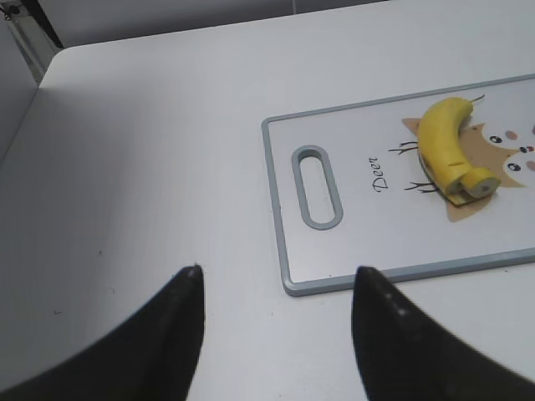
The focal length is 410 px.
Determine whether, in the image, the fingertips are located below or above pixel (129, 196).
below
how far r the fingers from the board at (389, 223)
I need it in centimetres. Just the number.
28.2
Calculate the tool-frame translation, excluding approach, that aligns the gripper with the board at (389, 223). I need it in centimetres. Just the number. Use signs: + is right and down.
(10.6, 9.1)
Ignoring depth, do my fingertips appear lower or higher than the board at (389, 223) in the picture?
lower
